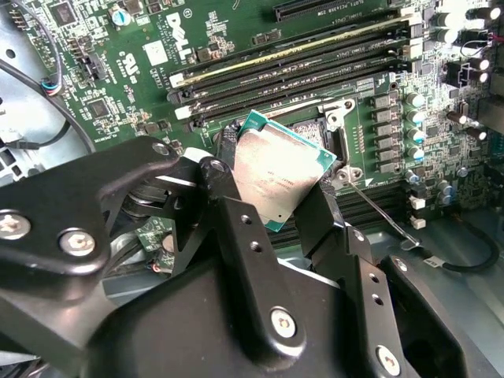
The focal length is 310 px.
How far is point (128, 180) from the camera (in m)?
0.088
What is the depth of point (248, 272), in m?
0.072
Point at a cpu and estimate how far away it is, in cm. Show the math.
Pixel: (276, 177)
Edge pixels: (235, 150), (306, 194)
Apparent size = √((306 - 235)² + (194 - 150)²) = 84 px
Real size ≈ 4.0 cm
Distance = focal length · real size / apparent size = 310 · 4.0 / 84 = 14.8 cm
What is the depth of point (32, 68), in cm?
21.4
